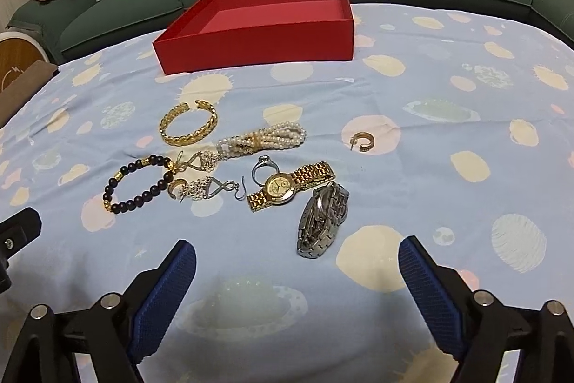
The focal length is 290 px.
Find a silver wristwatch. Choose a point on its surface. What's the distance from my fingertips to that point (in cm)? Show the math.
Where the fingertips would meet: at (296, 239), depth ~ 12.9 cm
Silver wristwatch: at (326, 210), depth ~ 17.0 cm
Forward = object depth - fingertip depth = 17.0 - 12.9 = 4.1 cm
Right of the fingertips ~ 1.8 cm
Down from the fingertips ~ -0.6 cm
Distance = sqrt(forward**2 + right**2 + down**2) = sqrt(4.1**2 + 1.8**2 + (-0.6)**2) = 4.5 cm
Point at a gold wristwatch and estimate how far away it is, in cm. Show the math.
Location: (279, 189)
Edges: (248, 204), (328, 164)
Size in pixels = sqrt((328 - 248)**2 + (204 - 164)**2) = 89 px
Physical size ~ 6.1 cm
Depth = focal length * physical size / size in pixels = 290 * 6.1 / 89 = 19.9 cm
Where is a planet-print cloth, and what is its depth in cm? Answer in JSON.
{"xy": [507, 155], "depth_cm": 19.1}
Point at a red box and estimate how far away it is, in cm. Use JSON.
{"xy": [305, 33], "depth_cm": 28.3}
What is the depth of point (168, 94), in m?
0.301
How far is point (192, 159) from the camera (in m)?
0.227
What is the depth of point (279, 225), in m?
0.179
